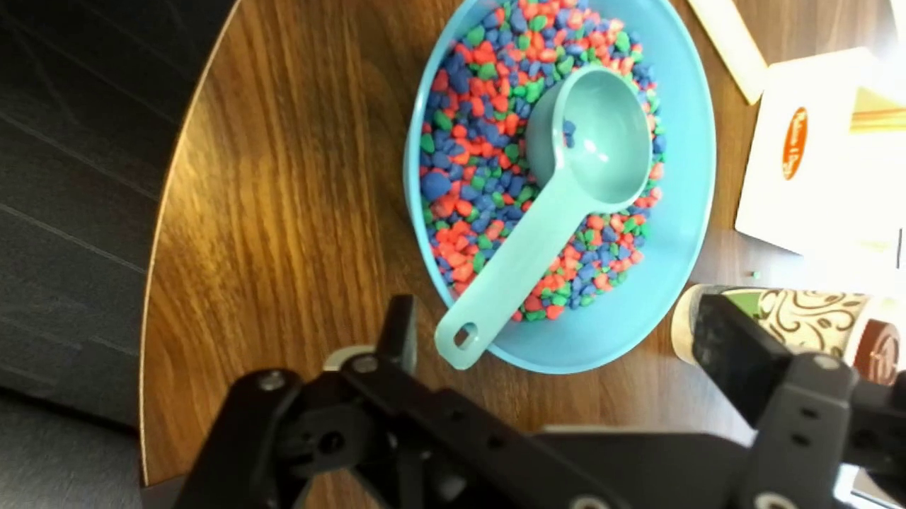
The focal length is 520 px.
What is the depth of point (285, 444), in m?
0.099
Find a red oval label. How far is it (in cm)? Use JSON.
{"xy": [795, 143], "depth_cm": 37.6}
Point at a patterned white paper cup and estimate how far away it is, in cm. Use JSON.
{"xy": [817, 319], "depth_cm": 29.7}
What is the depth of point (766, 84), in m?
0.398
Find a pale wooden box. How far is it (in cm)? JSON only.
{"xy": [771, 206], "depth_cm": 38.3}
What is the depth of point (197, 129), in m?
0.193
